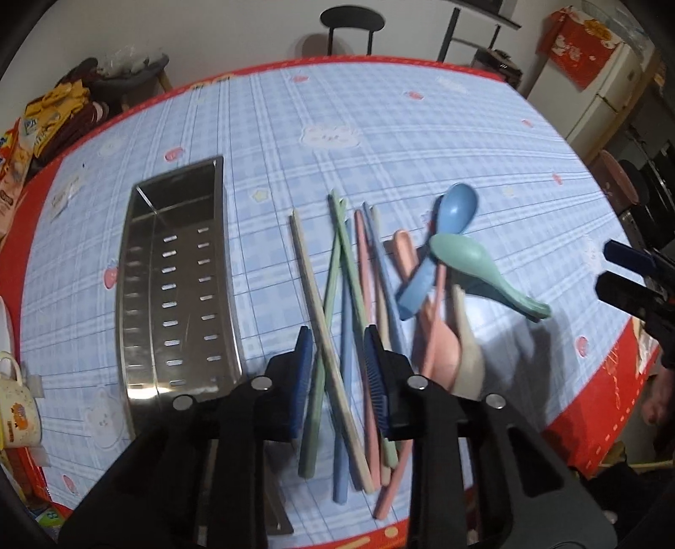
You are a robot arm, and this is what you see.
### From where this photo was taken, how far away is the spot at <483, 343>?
18.7 centimetres

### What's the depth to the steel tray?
18.6 centimetres

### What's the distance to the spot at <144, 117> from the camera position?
28.4 centimetres

